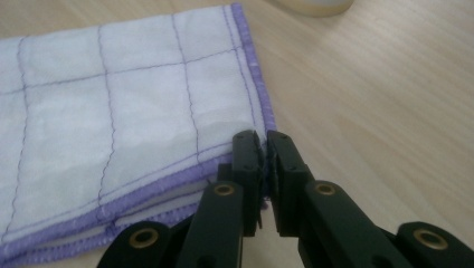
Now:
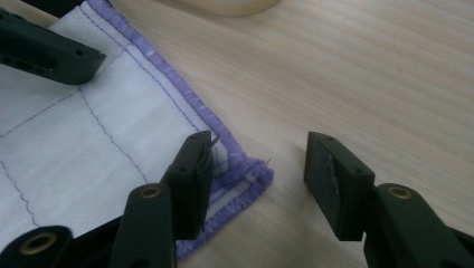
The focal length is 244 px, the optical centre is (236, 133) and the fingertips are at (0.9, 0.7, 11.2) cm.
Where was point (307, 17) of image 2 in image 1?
[363, 28]
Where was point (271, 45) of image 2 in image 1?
[332, 42]
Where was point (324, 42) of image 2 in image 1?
[374, 49]
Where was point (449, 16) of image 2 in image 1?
out of view
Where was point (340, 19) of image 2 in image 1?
[388, 35]
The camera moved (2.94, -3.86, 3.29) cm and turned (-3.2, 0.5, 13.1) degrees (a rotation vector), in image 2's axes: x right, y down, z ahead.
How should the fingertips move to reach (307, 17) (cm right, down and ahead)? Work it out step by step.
Same point in image 1: (363, 28)
Lens distortion: small
Corrected for the turn = (363, 28) rotated by (3.2, -0.5, -13.1) degrees = (335, -15)
Shift in y = -15 - 17 = -32 px
Pixels from centre = -15 - 133 = -148 px
Depth = (focal length * move down - pixels from centre * move ahead) / shift = (244 * (-3.86) - (-148) * 3.29) / (-32) = (-941.84 - (-486.92)) / (-32) = -454.92 / (-32) = 14.2 cm
Right of the camera ≈ 4.2 cm
Down from the camera ≈ -6.9 cm
From the fingertips = (right, down, depth) - fingertips = (4.2, -6.9, 14.2) - (0.9, 0.7, 11.2) = (3.3, -7.6, 3.0) cm
Between the fingers? no
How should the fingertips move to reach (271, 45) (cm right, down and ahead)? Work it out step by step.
Same point in image 1: (332, 42)
Lens distortion: small
Corrected for the turn = (332, 42) rotated by (3.2, -0.5, -13.1) degrees = (307, 7)
Shift in y = 7 - 45 = -38 px
Pixels from centre = 7 - 133 = -126 px
Depth = (focal length * move down - pixels from centre * move ahead) / shift = (244 * (-3.86) - (-126) * 3.29) / (-38) = (-941.84 - (-414.54)) / (-38) = -527.3 / (-38) = 13.9 cm
Right of the camera = (x - centre x) * depth / focal length = (271 - 236) * 13.9 / 244 = 2.0 cm
Down from the camera = (y - centre y) * depth / focal length = (45 - 133) * 13.9 / 244 = -5.0 cm
From the fingertips = (right, down, depth) - fingertips = (2.0, -5.0, 13.9) - (0.9, 0.7, 11.2) = (1.1, -5.7, 2.7) cm
Between the fingers? no
